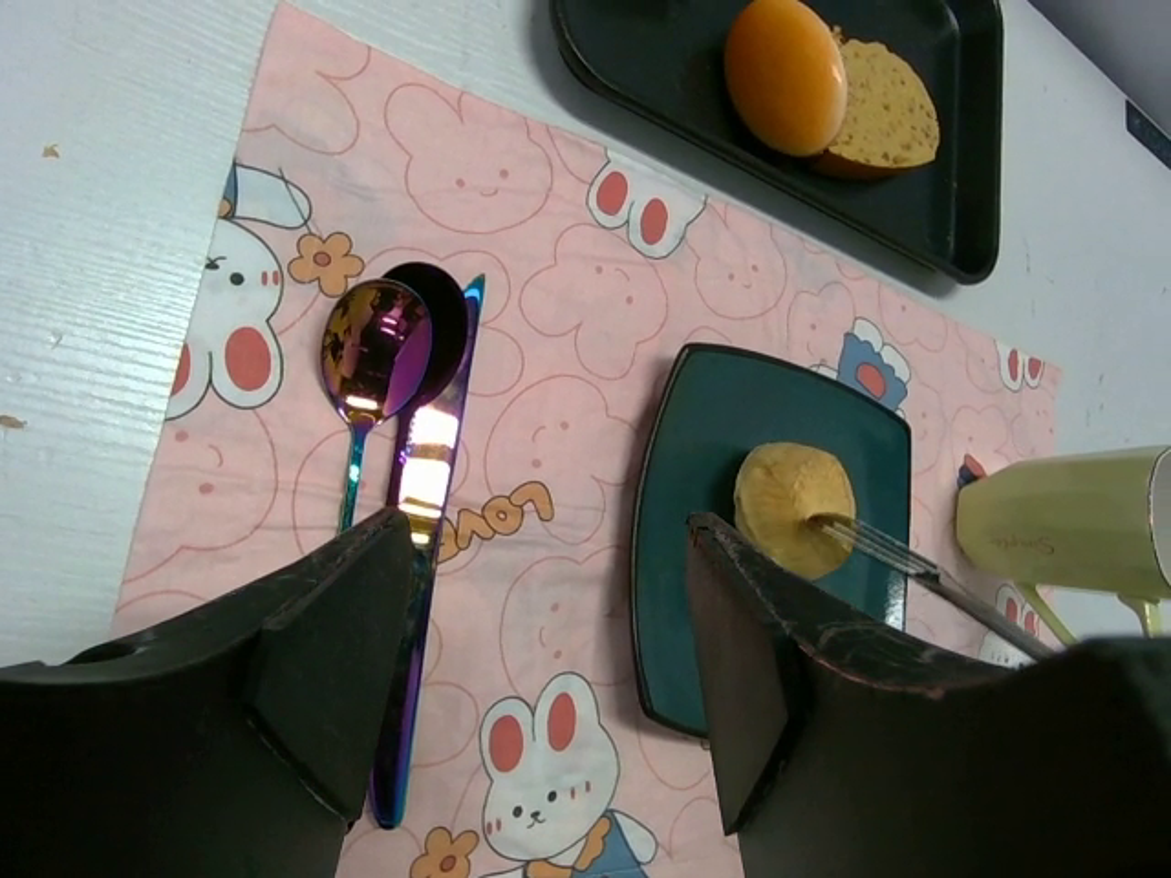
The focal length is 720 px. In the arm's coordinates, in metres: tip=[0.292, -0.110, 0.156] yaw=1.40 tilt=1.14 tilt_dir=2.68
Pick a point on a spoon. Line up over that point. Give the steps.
Spoon: at (376, 342)
Spot straight below the gripper: (355, 545)
Offset right in the picture ≈ -0.006 m, after correcting for the viewing angle (in raw pixels, the point is right of the landing spot)
Offset up in the picture ≈ 0.069 m
Picture right, in the arm's axes = (cos(yaw), sin(yaw)) = (cos(1.40), sin(1.40)) = (0.170, 0.985)
Picture up, in the arm's axes = (-sin(yaw), cos(yaw)) = (-0.985, 0.170)
Move = offset right × picture right + offset up × picture up = -0.006 × (0.170, 0.985) + 0.069 × (-0.985, 0.170) = (-0.069, 0.006) m
Target = tip + move = (0.292, -0.110) + (-0.069, 0.006) = (0.223, -0.104) m
Distance to move = √((-0.069)² + 0.006²) = 0.069 m
Lined up before the move (within 0.02 m)? 0.069 ≥ 0.02, so no
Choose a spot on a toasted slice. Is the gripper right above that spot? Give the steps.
Toasted slice: at (888, 136)
Spot straight below the gripper: (355, 545)
Offset right in the picture ≈ 0.289 m
Offset up in the picture ≈ 0.248 m
Picture right, in the arm's axes = (cos(yaw), sin(yaw)) = (cos(1.40), sin(1.40)) = (0.170, 0.985)
Picture up, in the arm's axes = (-sin(yaw), cos(yaw)) = (-0.985, 0.170)
Move = offset right × picture right + offset up × picture up = 0.289 × (0.170, 0.985) + 0.248 × (-0.985, 0.170) = (-0.195, 0.327) m
Target = tip + move = (0.292, -0.110) + (-0.195, 0.327) = (0.097, 0.217) m
Distance to move = √((-0.195)² + 0.327²) = 0.381 m
Lined up (within 0.02 m)? 0.381 ≥ 0.02, so no
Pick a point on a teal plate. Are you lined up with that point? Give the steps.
Teal plate: at (734, 401)
Spot straight below the gripper: (355, 545)
Offset right in the picture ≈ 0.169 m
Offset up in the picture ≈ 0.072 m
Picture right, in the arm's axes = (cos(yaw), sin(yaw)) = (cos(1.40), sin(1.40)) = (0.170, 0.985)
Picture up, in the arm's axes = (-sin(yaw), cos(yaw)) = (-0.985, 0.170)
Move = offset right × picture right + offset up × picture up = 0.169 × (0.170, 0.985) + 0.072 × (-0.985, 0.170) = (-0.042, 0.179) m
Target = tip + move = (0.292, -0.110) + (-0.042, 0.179) = (0.250, 0.069) m
Distance to move = √((-0.042)² + 0.179²) = 0.184 m
Lined up (within 0.02 m)? 0.184 ≥ 0.02, so no
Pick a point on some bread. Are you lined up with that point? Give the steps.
Bread: at (782, 55)
Spot straight below the gripper: (355, 545)
Offset right in the picture ≈ 0.183 m
Offset up in the picture ≈ 0.247 m
Picture right, in the arm's axes = (cos(yaw), sin(yaw)) = (cos(1.40), sin(1.40)) = (0.170, 0.985)
Picture up, in the arm's axes = (-sin(yaw), cos(yaw)) = (-0.985, 0.170)
Move = offset right × picture right + offset up × picture up = 0.183 × (0.170, 0.985) + 0.247 × (-0.985, 0.170) = (-0.212, 0.222) m
Target = tip + move = (0.292, -0.110) + (-0.212, 0.222) = (0.080, 0.112) m
Distance to move = √((-0.212)² + 0.222²) = 0.307 m
Lined up (within 0.02 m)? 0.307 ≥ 0.02, so no
